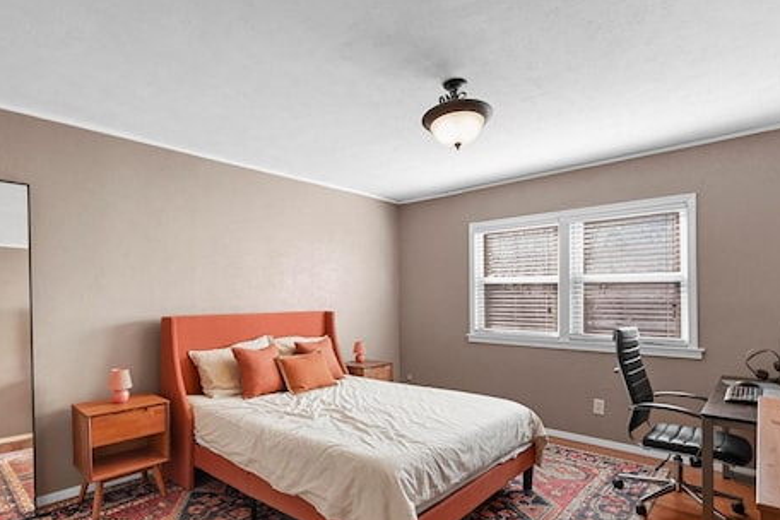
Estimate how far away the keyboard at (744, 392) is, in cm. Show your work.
Edge pixels: (725, 391), (760, 394)
Real size ~ 21.0 cm
Size in pixels = sqrt((760 - 725)**2 + (394 - 391)**2) = 35 px
Focal length ~ 440 px
Distance from the camera = focal length * real size / size in pixels = 440 * 21.0 / 35 = 264.0 cm
